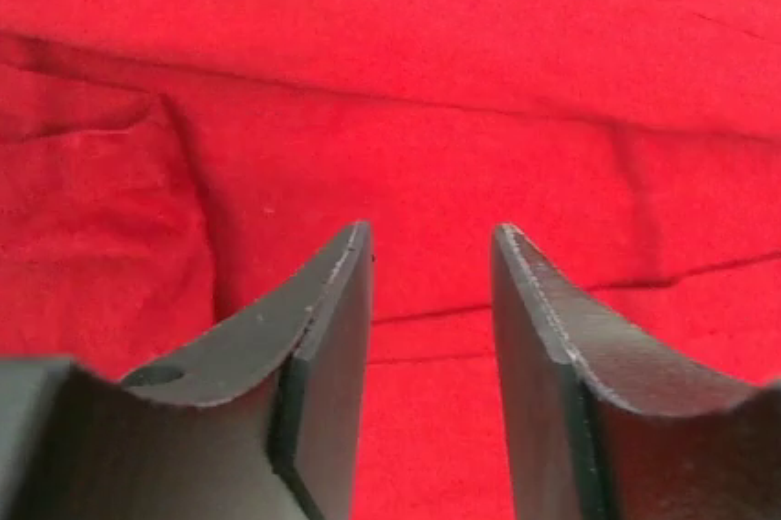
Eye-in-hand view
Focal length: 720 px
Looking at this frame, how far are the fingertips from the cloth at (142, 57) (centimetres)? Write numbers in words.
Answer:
Fifteen centimetres
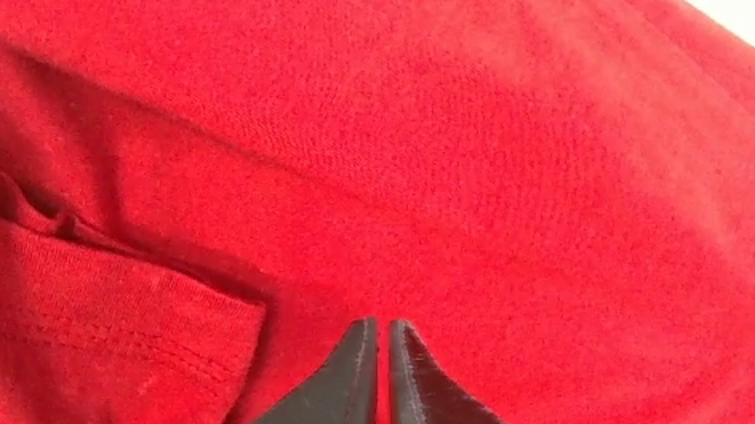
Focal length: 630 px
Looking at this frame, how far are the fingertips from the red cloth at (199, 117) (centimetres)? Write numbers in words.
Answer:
Six centimetres
